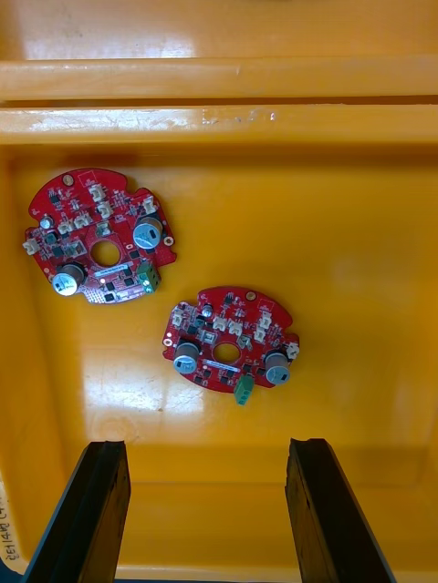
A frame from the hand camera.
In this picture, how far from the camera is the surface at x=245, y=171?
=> 22.0 cm
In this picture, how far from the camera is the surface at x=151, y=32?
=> 19.7 cm
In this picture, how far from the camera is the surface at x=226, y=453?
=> 29.7 cm
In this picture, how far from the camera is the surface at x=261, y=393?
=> 27.5 cm
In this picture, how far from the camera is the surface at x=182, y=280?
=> 24.6 cm
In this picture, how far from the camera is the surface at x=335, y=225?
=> 23.0 cm
